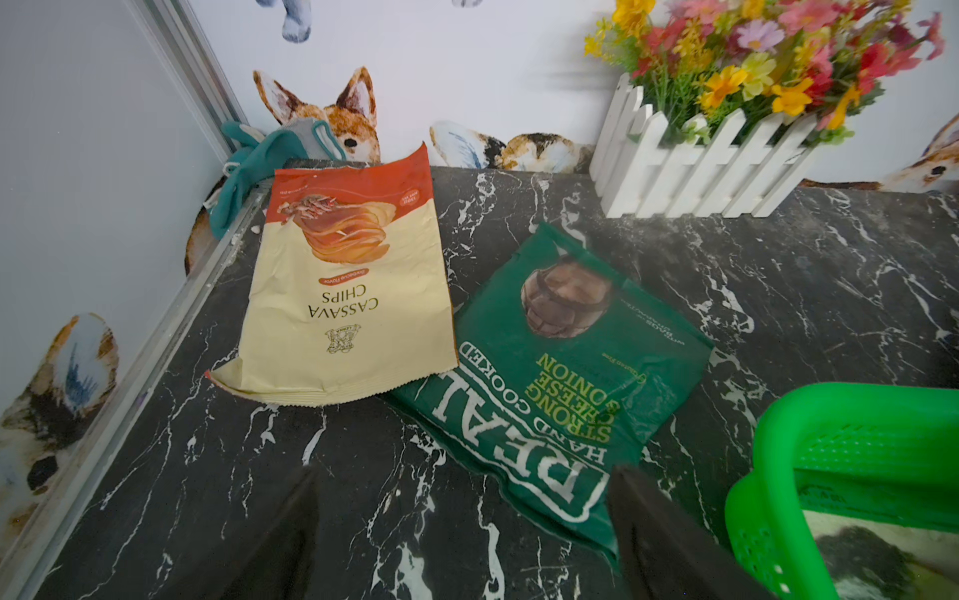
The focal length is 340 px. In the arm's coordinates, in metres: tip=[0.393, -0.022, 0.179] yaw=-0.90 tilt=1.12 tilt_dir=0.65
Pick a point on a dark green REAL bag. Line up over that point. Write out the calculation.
Dark green REAL bag: at (560, 364)
Where the gripper would land: (461, 531)
Error right in the image ≈ 0.077 m
Error up in the image ≈ 0.101 m
Image right, in the arm's axes = (cos(yaw), sin(yaw)) = (cos(-0.90), sin(-0.90)) = (0.622, -0.783)
Image up, in the arm's axes = (-sin(yaw), cos(yaw)) = (0.783, 0.622)
Move = error right × image right + error up × image up = 0.077 × (0.622, -0.783) + 0.101 × (0.783, 0.622) = (0.127, 0.003) m
Target = tip + move = (0.393, -0.022) + (0.127, 0.003) = (0.520, -0.019) m
Length of the move = √(0.127² + 0.003²) = 0.127 m
Lined up already (within 0.02 m)? 0.127 ≥ 0.02, so no
